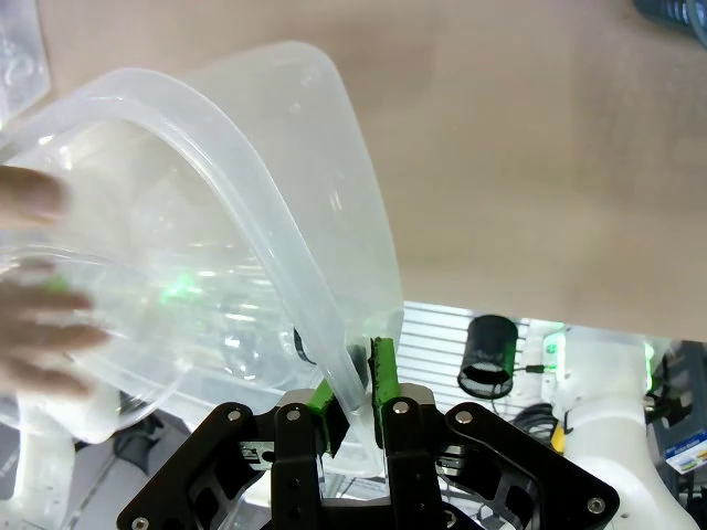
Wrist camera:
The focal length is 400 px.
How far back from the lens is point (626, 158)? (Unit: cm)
About 24.8 centimeters from the camera.
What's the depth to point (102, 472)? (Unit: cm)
It's about 265.4 centimeters away.
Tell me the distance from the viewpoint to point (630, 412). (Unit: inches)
I'd estimate 14.4 inches.
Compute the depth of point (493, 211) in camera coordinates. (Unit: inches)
Approximately 12.6 inches.
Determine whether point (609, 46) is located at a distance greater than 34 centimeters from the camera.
No
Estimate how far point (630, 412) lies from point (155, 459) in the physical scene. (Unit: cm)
Somewhere around 324.8 centimeters.
